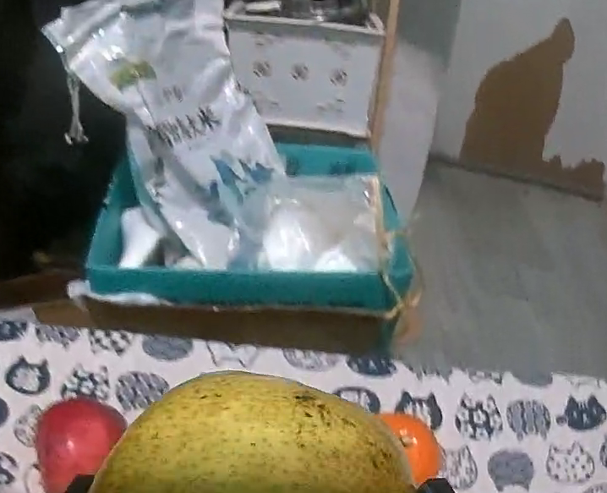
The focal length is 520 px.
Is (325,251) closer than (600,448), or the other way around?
(600,448)

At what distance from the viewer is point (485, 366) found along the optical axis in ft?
3.176

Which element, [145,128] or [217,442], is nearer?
[217,442]

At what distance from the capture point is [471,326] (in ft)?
3.473

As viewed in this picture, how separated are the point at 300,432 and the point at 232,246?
0.508m

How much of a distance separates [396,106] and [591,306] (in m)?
0.685

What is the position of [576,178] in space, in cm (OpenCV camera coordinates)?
(96.3, -28.2, 167.4)

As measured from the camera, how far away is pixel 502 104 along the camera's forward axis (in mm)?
1557

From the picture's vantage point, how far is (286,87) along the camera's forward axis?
0.739 meters

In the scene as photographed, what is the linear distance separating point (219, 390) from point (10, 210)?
2.396 feet

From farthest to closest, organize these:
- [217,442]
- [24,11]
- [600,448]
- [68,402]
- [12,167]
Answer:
[12,167] → [24,11] → [600,448] → [68,402] → [217,442]

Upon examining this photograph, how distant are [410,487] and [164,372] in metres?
0.313

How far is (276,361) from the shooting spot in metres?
0.397

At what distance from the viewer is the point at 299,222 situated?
1.917 ft

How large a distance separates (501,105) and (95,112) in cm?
133.4

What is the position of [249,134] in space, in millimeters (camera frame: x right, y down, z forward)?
(-67, -148, 671)

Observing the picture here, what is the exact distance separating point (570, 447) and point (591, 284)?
105.7 cm

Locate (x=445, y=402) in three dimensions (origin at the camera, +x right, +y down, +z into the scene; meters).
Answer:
(0.112, 0.118, 0.385)

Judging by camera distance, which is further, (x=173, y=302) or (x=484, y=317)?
(x=484, y=317)

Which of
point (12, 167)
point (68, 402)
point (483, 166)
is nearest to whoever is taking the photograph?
point (68, 402)

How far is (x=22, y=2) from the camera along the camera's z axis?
519 millimetres

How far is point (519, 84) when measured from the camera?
59.53 inches

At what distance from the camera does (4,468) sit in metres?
0.300
